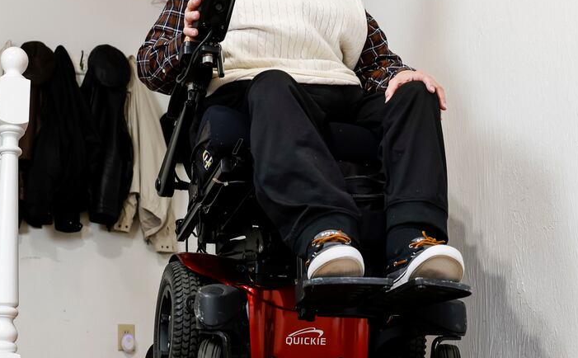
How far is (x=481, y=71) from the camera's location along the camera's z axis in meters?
2.31

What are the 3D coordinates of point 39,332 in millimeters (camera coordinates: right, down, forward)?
(-998, 621, 3810)

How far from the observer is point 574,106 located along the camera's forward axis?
1903 mm

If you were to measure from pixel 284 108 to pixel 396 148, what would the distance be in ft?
0.66

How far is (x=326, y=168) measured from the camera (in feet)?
4.96

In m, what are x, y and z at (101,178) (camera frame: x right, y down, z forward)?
(-0.74, 0.00, 3.78)

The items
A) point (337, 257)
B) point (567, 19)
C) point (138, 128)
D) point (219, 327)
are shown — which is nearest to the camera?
point (337, 257)

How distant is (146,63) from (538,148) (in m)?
0.87

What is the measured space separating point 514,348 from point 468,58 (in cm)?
78

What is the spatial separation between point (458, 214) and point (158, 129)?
183cm

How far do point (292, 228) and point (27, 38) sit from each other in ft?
9.59

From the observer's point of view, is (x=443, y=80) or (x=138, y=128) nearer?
(x=443, y=80)

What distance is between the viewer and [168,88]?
1882mm

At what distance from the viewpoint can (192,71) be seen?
5.66ft

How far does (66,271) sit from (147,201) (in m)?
0.44

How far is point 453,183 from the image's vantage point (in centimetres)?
240

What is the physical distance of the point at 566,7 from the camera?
1.97 metres

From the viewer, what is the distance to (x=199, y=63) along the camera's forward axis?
5.62 feet

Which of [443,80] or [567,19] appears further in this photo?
[443,80]

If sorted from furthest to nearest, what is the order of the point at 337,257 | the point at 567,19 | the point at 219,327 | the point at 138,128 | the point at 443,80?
the point at 138,128
the point at 443,80
the point at 567,19
the point at 219,327
the point at 337,257

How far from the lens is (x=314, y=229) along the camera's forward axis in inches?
56.7

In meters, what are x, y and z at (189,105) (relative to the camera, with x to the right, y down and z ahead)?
(-0.19, -0.14, 1.80)

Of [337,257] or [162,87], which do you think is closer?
[337,257]
